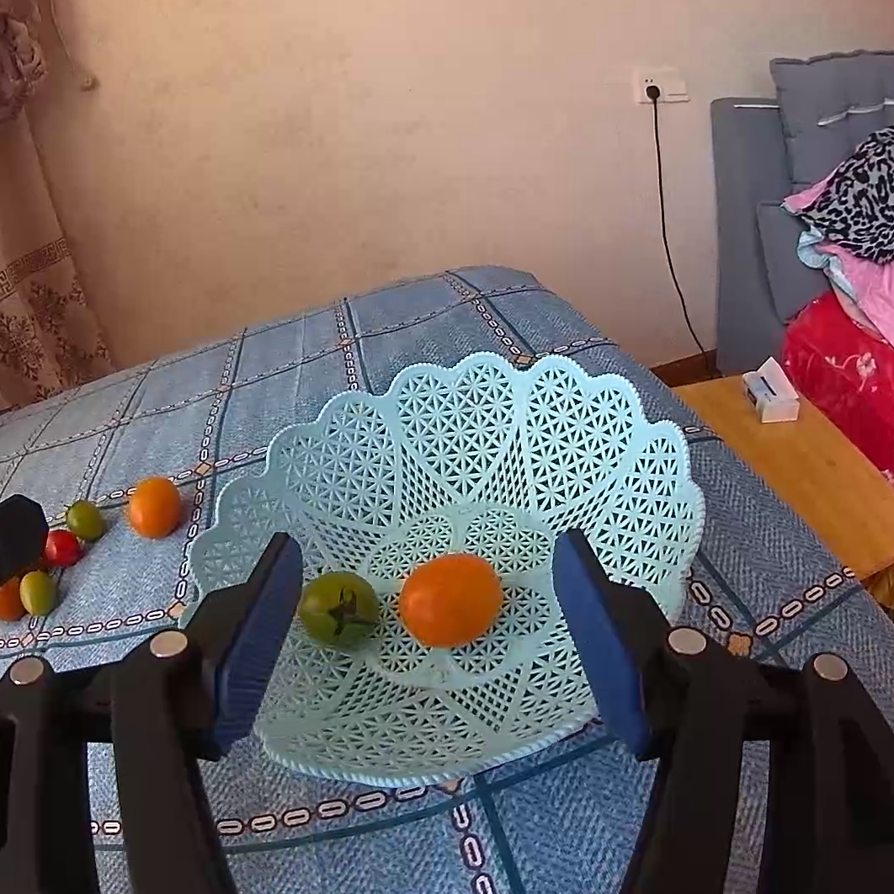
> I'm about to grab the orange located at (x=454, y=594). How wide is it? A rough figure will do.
4 centimeters
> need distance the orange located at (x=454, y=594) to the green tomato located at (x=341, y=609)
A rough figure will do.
5 centimeters
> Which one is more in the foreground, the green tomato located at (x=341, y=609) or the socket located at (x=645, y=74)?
the green tomato
